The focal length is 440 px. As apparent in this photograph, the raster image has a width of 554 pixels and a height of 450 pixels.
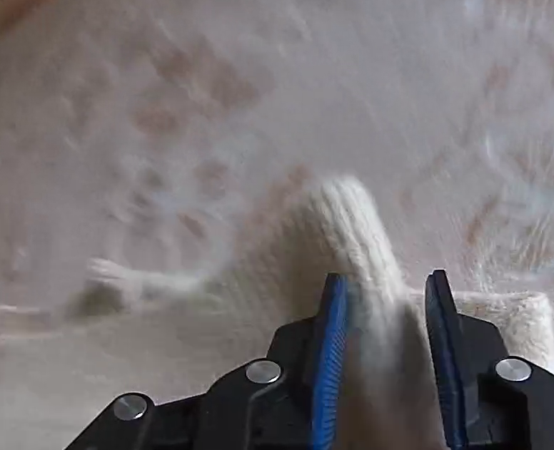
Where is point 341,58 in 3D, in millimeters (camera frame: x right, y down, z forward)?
(34, -94, 237)

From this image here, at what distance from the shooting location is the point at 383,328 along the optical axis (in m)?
0.134

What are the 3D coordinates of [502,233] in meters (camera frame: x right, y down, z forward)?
(0.085, 0.004, 0.154)

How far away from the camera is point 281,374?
8.4cm

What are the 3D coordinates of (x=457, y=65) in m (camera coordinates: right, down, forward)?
(0.088, -0.079, 0.196)

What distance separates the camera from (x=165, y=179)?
265 millimetres

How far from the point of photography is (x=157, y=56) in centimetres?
34.7

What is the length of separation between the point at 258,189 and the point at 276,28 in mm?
128

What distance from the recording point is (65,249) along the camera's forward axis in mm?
297

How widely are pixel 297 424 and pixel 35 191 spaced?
37.5cm

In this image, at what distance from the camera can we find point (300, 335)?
0.328 ft

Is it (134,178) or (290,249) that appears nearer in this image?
(290,249)

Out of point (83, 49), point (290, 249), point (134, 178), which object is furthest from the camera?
point (83, 49)

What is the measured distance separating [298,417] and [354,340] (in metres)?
0.064

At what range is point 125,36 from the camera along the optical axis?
1.339ft

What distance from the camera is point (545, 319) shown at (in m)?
0.128

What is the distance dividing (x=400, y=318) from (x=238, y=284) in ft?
0.221

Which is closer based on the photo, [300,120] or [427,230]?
[427,230]

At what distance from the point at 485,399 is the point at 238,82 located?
245 millimetres

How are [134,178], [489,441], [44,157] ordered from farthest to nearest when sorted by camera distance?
[44,157] → [134,178] → [489,441]

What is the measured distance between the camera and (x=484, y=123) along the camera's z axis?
176mm

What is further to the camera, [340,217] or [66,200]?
[66,200]

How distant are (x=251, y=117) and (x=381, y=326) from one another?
0.157 m
